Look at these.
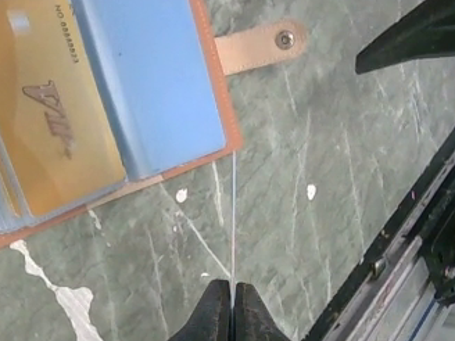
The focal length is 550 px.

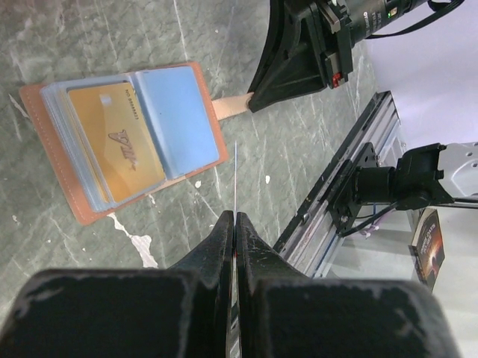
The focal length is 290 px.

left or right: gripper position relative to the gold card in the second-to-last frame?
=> Right
